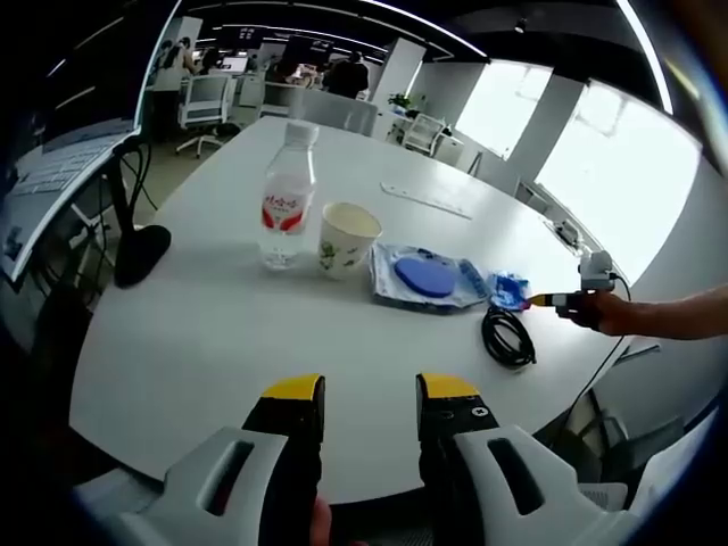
- Please compare the white counter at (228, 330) and the paper cup and say which is nearer to the camera.
- The white counter.
- how long the paper cup is? No need to be exact.
- 93 millimeters.
- Depth reading at the blue disc? No need to be exact.
- 353 millimeters.
- narrower than 35 millimeters, the paper cup? Yes or no?
- No.
